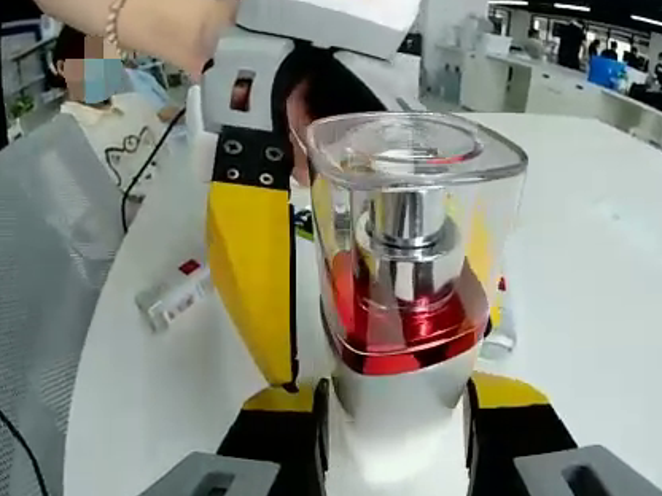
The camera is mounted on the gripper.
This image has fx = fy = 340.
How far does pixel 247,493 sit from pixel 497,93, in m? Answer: The distance is about 4.020 meters.
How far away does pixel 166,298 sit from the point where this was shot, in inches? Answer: It's roughly 9.1 inches from the lens.
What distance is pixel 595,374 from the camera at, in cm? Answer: 16.6 centimeters.
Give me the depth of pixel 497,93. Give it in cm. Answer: 314.9 centimeters, roughly.
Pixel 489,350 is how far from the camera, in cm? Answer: I'd estimate 18.4 centimeters.
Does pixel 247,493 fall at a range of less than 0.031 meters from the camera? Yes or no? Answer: no
